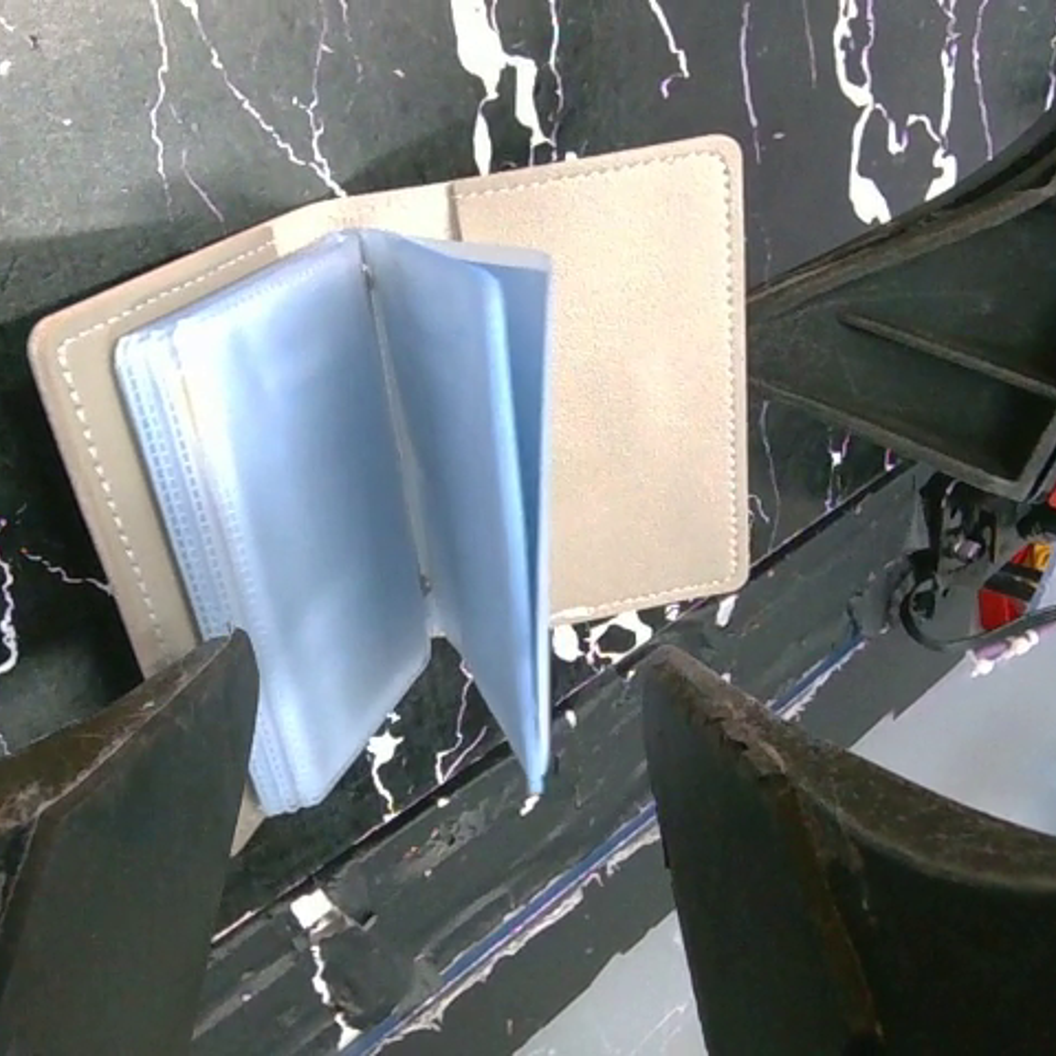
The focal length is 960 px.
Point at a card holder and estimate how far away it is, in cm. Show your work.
Location: (333, 394)
Endpoints: (331, 236), (331, 786)
Size in the image = 786 - 236 = 550 px
True size ≈ 10.1 cm
Distance from the camera = focal length · true size / size in the image = 960 · 10.1 / 550 = 17.6 cm
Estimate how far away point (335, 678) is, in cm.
17.6
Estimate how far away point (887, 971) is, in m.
0.06
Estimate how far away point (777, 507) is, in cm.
32.1
